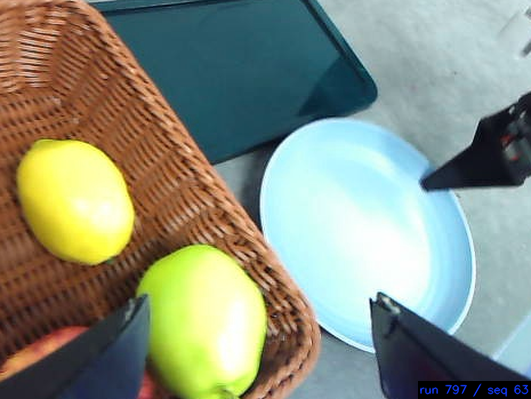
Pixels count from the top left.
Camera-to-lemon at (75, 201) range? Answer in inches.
11.0

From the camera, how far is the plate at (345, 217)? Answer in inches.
17.5

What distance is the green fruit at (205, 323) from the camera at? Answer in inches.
10.1

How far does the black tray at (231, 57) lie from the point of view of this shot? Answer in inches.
18.5

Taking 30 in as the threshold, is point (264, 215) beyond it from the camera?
No

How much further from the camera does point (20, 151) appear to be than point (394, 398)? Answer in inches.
9.1

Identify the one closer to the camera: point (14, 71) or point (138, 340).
point (138, 340)

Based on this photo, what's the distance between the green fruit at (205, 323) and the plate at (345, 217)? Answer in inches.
8.6

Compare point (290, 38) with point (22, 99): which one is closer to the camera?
point (22, 99)

